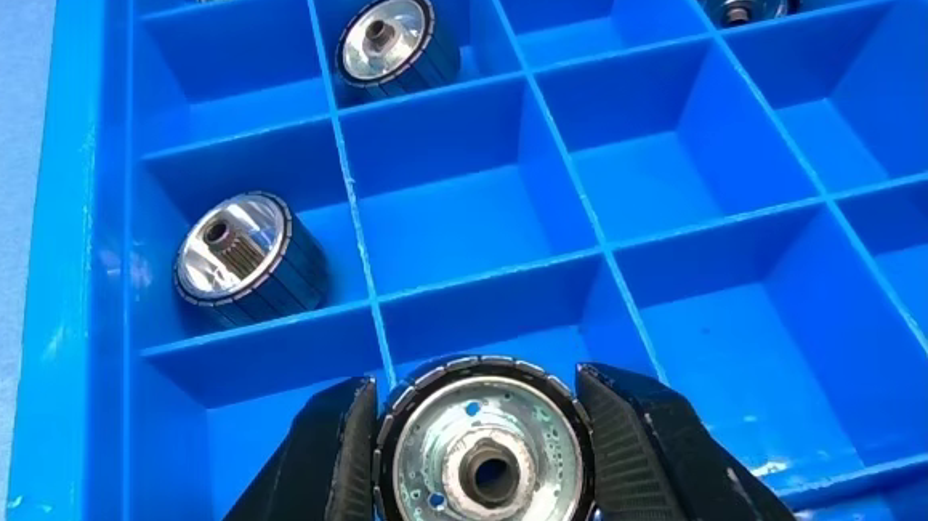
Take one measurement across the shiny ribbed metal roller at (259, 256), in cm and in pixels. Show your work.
Real size ~ 3.5 cm
Edge pixels: (175, 275), (317, 243)
Size in pixels = sqrt((317 - 175)**2 + (275 - 243)**2) = 146 px
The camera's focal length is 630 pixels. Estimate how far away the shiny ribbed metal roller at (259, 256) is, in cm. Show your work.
Depth = focal length * real size / size in pixels = 630 * 3.5 / 146 = 15.1 cm
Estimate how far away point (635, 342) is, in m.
0.121
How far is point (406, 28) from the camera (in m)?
0.179
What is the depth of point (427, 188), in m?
0.184
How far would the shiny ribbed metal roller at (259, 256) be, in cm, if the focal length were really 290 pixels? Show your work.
Depth = focal length * real size / size in pixels = 290 * 3.5 / 146 = 7.0 cm
